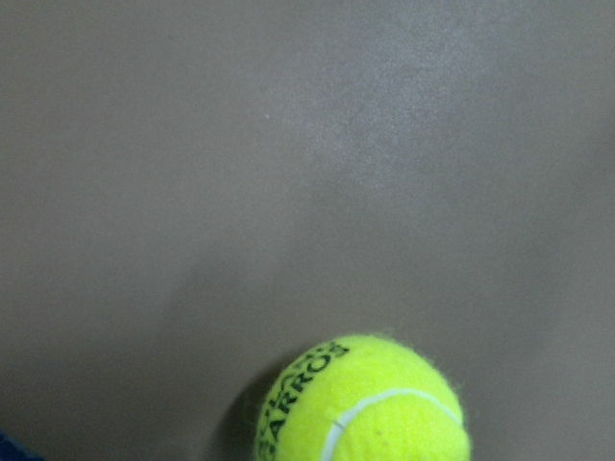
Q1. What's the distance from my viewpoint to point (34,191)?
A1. about 16.3 centimeters

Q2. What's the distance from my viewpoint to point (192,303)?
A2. about 17.0 centimeters

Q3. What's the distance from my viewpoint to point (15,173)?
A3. about 16.2 centimeters

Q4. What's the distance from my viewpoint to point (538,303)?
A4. about 19.2 centimeters

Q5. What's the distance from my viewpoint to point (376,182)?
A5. about 18.2 centimeters

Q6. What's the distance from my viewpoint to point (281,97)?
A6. about 17.7 centimeters

